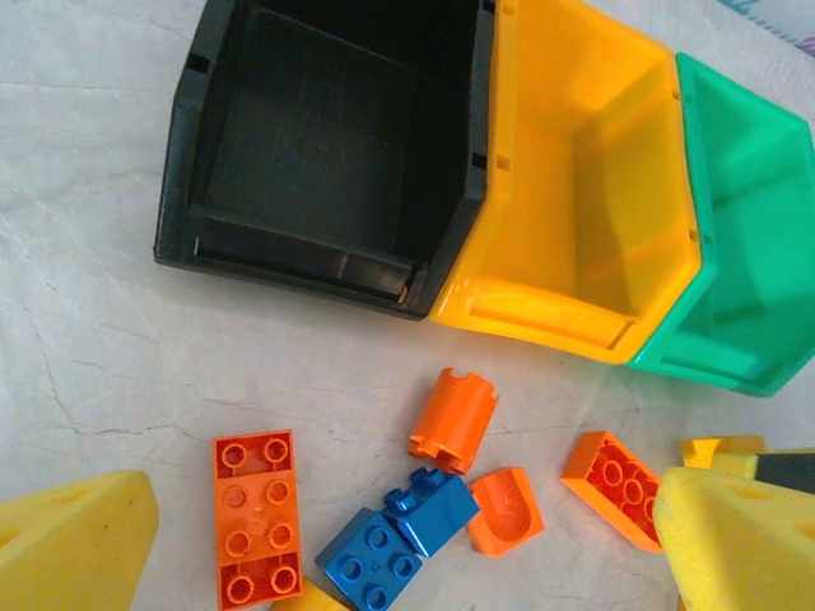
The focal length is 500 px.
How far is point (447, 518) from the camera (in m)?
0.21
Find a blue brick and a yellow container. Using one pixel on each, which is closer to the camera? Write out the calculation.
Blue brick: at (428, 512), depth ≈ 20.9 cm
Yellow container: at (578, 257), depth ≈ 31.5 cm
Comparison: 20.9 < 31.5
Closer to the camera: blue brick
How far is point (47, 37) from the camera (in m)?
0.23
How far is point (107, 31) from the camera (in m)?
0.24
